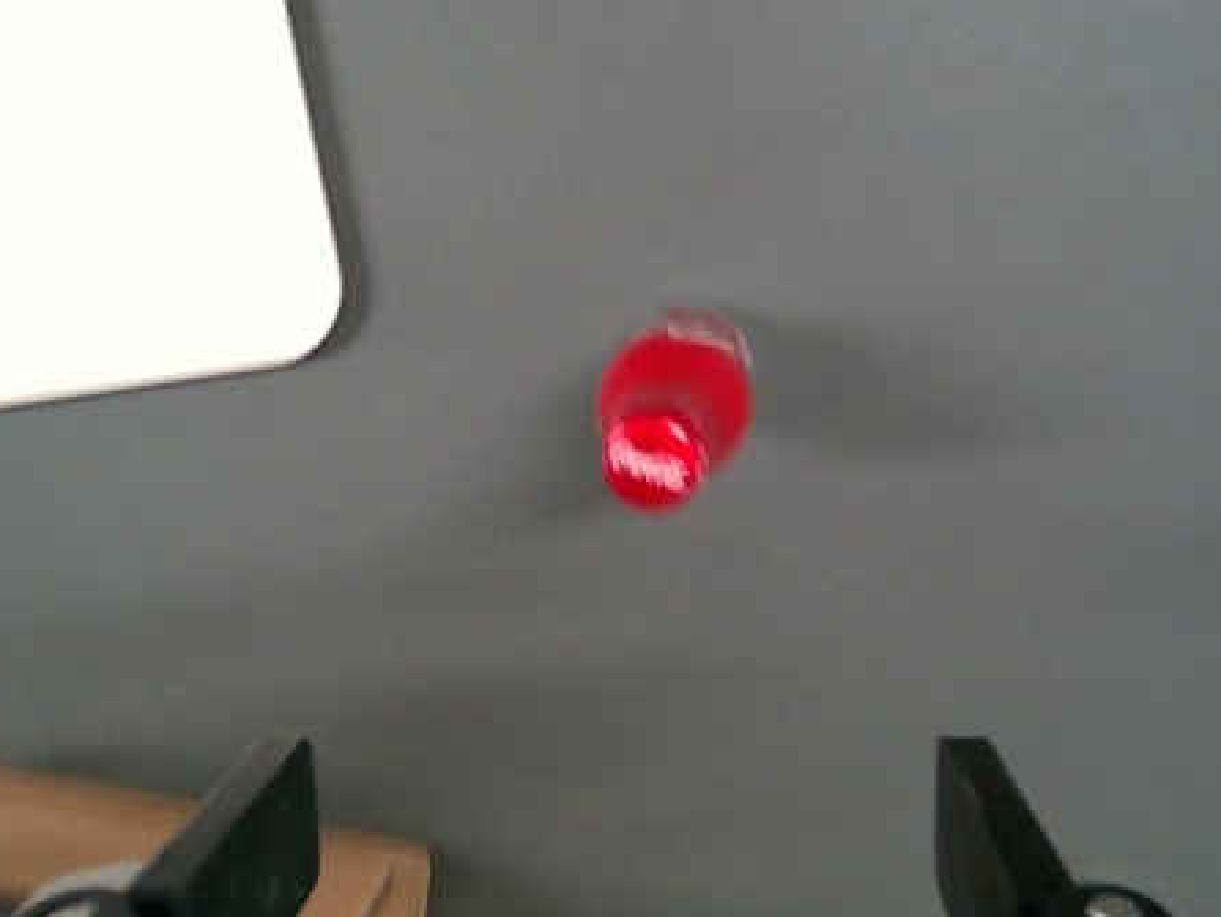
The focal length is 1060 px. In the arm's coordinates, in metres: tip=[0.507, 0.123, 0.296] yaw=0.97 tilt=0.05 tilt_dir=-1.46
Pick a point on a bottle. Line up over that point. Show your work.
Bottle: at (647, 406)
Spot straight below the gripper: (667, 506)
Offset right in the image ≈ -0.006 m
Offset up in the image ≈ 0.026 m
Image right, in the arm's axes = (cos(yaw), sin(yaw)) = (cos(0.97), sin(0.97)) = (0.565, 0.825)
Image up, in the arm's axes = (-sin(yaw), cos(yaw)) = (-0.825, 0.565)
Move = offset right × image right + offset up × image up = -0.006 × (0.565, 0.825) + 0.026 × (-0.825, 0.565) = (-0.025, 0.010) m
New position = tip + move = (0.507, 0.123) + (-0.025, 0.010) = (0.482, 0.133) m
Length of the move = √((-0.025)² + 0.010²) = 0.027 m
Already lined up (within 0.02 m)? 0.027 ≥ 0.02, so no
